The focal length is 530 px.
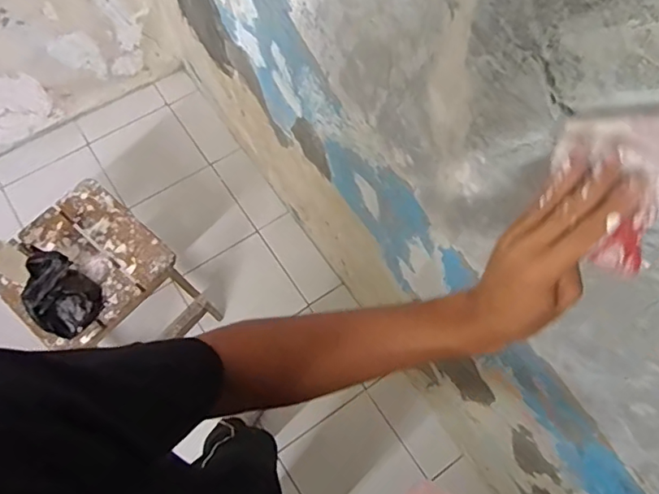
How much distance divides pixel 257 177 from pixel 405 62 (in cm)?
119.9

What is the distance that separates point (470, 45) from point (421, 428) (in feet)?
3.899

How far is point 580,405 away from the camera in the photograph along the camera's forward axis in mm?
748

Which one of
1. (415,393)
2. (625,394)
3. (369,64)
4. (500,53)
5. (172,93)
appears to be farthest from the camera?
(172,93)

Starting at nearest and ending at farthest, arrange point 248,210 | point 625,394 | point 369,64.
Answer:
1. point 625,394
2. point 369,64
3. point 248,210

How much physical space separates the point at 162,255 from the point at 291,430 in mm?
656

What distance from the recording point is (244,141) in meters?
1.628

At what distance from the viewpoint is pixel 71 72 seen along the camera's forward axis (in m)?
1.767

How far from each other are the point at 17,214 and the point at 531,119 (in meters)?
1.841

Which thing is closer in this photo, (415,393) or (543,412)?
(543,412)

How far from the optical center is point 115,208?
120.2 centimetres

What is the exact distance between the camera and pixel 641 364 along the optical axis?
55.9 centimetres

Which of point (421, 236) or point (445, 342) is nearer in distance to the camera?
point (445, 342)

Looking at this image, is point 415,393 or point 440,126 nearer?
point 440,126

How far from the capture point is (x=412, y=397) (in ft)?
4.842

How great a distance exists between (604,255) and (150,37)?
5.951ft

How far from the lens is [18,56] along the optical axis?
1615mm

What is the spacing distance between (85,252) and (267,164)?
2.128 ft

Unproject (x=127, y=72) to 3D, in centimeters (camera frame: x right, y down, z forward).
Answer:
(-70.0, -60.8, 188.8)

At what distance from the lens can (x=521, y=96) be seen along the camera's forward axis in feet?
1.606

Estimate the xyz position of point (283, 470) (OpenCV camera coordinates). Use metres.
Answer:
(-0.124, 0.605, 1.449)

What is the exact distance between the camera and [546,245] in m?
0.383

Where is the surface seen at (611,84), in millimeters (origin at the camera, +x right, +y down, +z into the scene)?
(218, -125, 401)
